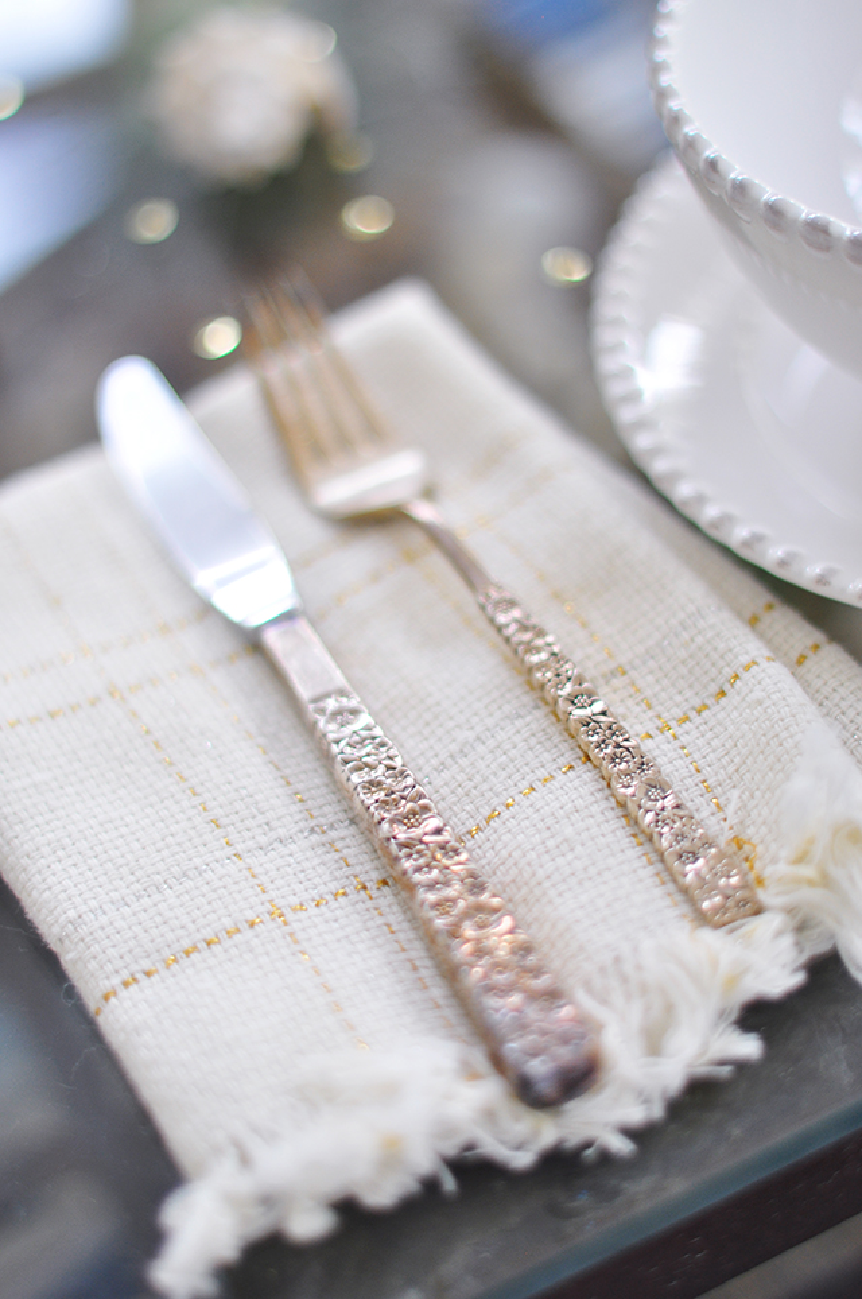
**Quick one: the silver fork at pixel x=396, y=479 or the tarnished silverware at pixel x=346, y=735, which is farther out from the camera?**
the silver fork

**Find the distance between the point at x=332, y=516 and the camera.**
31.0 cm

**Is the point at x=783, y=70 at less than 10 cm from the camera? Write 1 for yes and 0 for no.**
0

**Which is closer to where the photo was taken from, the point at x=715, y=728 or the point at x=707, y=284?**
the point at x=715, y=728

**I need the actual distance from the silver fork at pixel x=396, y=479 to the tarnished silverware at pixel x=346, y=735, not the on-screen one.**
6.7 cm

**Not the pixel distance, the real one: how far is the point at x=332, y=516 from the point at x=707, y=284?**
9.6 cm

